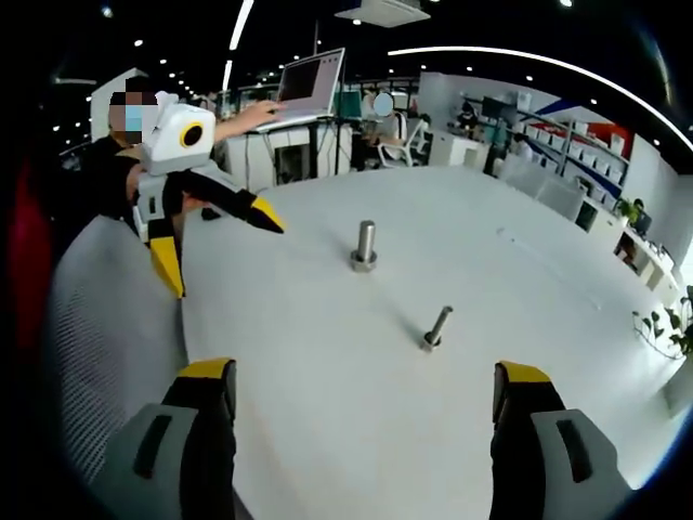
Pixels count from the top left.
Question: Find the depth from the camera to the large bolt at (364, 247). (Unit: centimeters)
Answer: 28.7 cm

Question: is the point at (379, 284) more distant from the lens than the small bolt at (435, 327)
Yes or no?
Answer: yes

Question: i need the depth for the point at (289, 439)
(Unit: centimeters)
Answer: 13.7 cm

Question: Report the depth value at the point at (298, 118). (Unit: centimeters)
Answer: 52.5 cm

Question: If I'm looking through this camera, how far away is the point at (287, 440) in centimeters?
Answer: 13.6 cm

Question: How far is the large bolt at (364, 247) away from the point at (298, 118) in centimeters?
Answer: 47.7 cm

